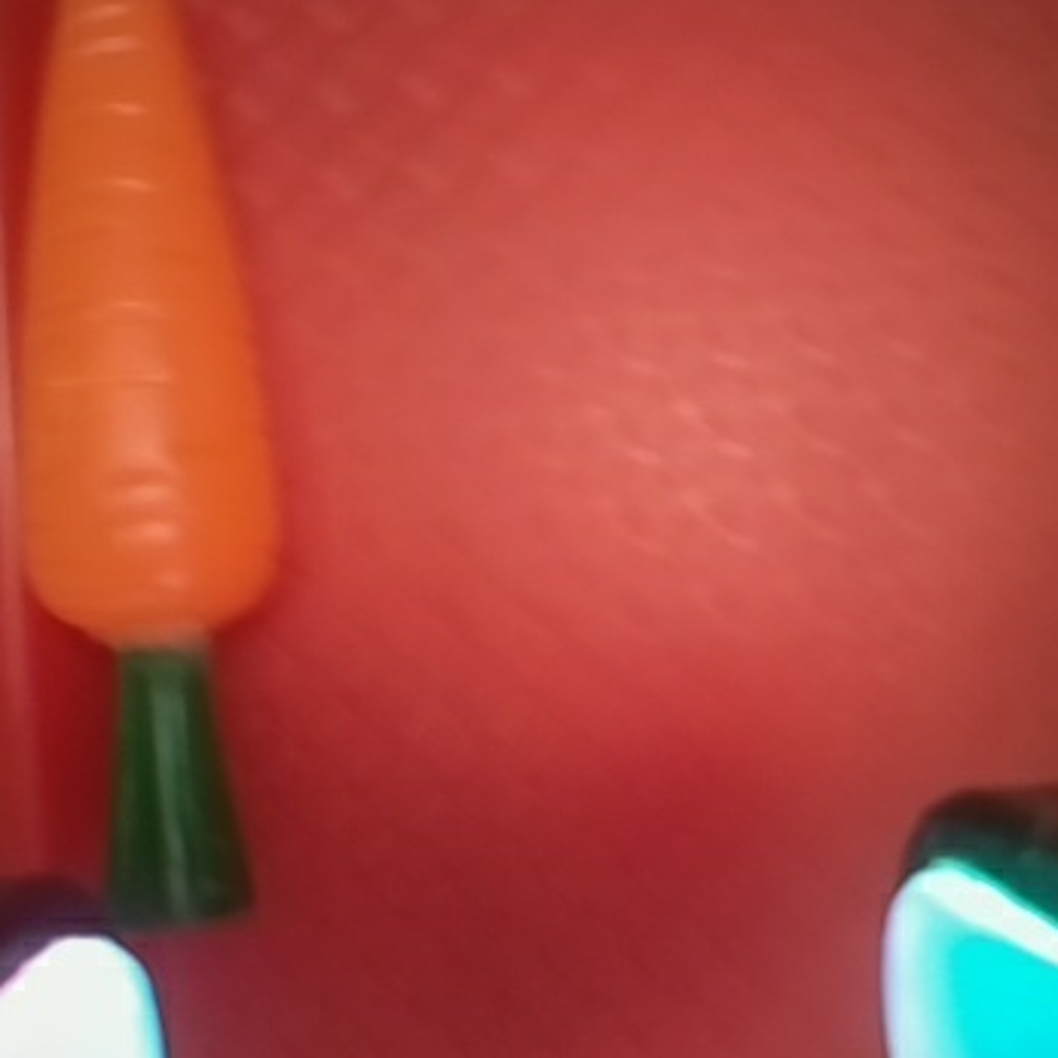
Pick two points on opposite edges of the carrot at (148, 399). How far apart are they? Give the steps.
Real size ≈ 2.7 cm
Edge pixels: (19, 409), (260, 392)
Size in the image = √((260 - 19)² + (409 - 392)²) = 242 px
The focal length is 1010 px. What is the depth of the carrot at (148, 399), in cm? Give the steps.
Depth = focal length · real size / size in the image = 1010 · 2.7 / 242 = 11.3 cm
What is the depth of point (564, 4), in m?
0.130
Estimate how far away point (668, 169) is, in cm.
13.1
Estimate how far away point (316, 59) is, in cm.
13.0
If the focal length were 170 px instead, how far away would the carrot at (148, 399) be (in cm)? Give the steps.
Depth = focal length · real size / size in the image = 170 · 2.7 / 242 = 1.9 cm
